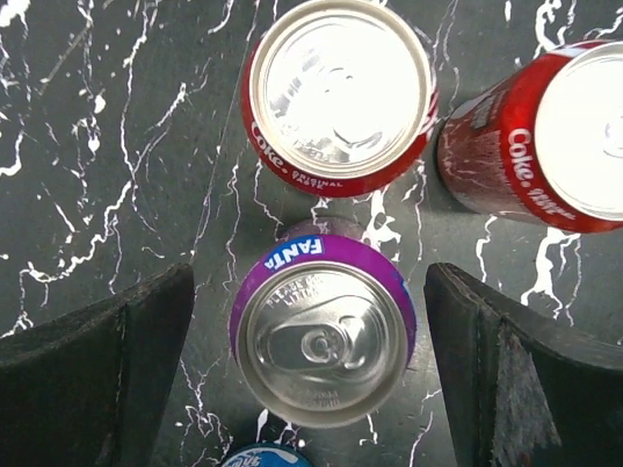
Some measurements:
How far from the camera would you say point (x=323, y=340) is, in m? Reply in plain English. It's 0.142 m away.
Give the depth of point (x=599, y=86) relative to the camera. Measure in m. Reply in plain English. 0.131 m, roughly.
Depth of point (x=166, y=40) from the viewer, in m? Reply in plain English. About 0.246 m from the camera.
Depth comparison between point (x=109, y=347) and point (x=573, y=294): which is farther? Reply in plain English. It would be point (x=573, y=294).
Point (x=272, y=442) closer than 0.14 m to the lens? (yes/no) No.
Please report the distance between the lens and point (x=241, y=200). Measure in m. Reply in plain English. The depth is 0.254 m.
